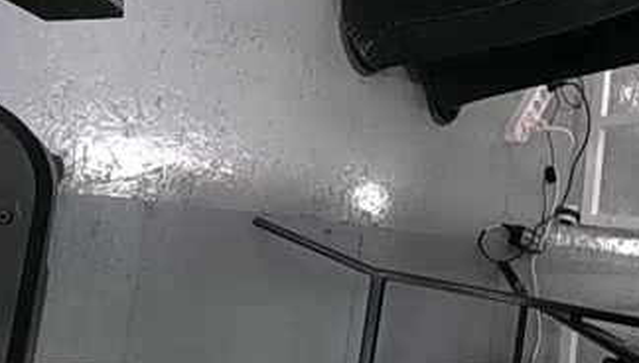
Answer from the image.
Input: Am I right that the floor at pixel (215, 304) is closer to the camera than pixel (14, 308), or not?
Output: No
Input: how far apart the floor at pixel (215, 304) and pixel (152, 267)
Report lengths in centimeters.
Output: The vector from the floor at pixel (215, 304) to pixel (152, 267) has a length of 11.9 centimeters.
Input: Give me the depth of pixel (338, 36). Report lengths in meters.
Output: Along the camera's viewing axis, pixel (338, 36) is 0.819 meters out.
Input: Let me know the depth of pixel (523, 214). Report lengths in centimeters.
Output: The camera is separated from pixel (523, 214) by 108.0 centimeters.
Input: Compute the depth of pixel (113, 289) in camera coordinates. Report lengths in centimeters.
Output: The distance from the camera to pixel (113, 289) is 63.4 centimeters.
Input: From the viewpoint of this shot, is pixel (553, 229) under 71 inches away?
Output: Yes
